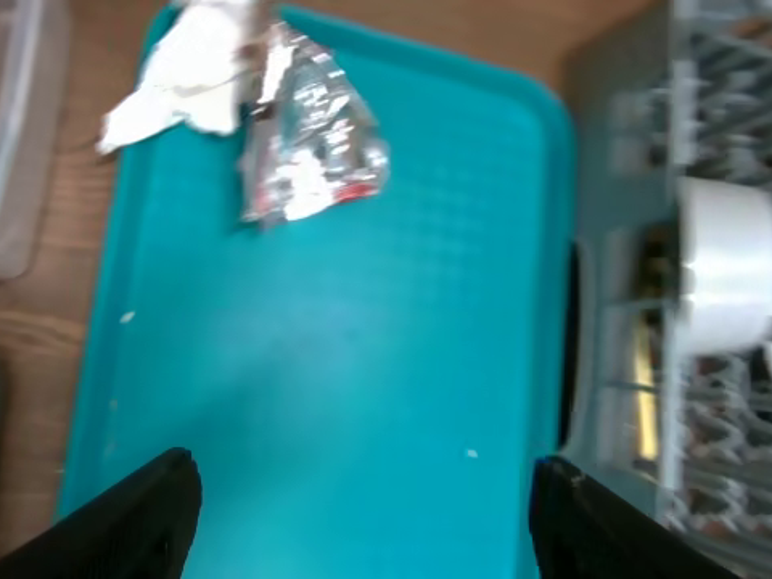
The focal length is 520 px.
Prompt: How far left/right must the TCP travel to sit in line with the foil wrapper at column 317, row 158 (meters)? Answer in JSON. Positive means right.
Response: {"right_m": -0.029}

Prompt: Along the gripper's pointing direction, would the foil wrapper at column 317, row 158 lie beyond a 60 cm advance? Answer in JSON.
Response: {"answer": false}

